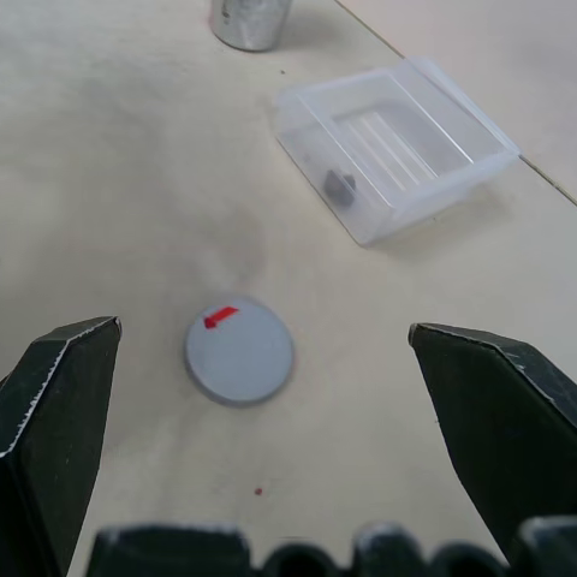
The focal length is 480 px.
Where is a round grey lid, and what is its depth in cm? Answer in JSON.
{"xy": [239, 355], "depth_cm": 20.7}
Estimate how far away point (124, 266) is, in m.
0.217
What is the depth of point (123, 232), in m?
0.226
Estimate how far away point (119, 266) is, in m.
0.217
